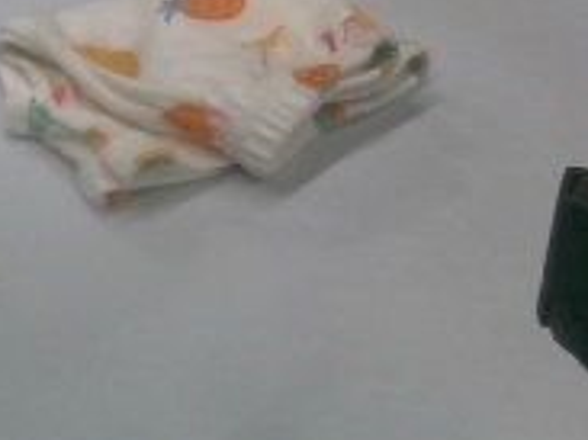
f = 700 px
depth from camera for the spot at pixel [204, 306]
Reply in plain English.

The spot at pixel [204, 306] is at a depth of 206 mm.

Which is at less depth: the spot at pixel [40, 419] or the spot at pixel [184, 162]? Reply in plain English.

Of the spot at pixel [40, 419] and the spot at pixel [184, 162], the camera is closer to the spot at pixel [40, 419].

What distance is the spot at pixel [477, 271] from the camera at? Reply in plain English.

The camera depth at the spot at pixel [477, 271] is 231 mm.

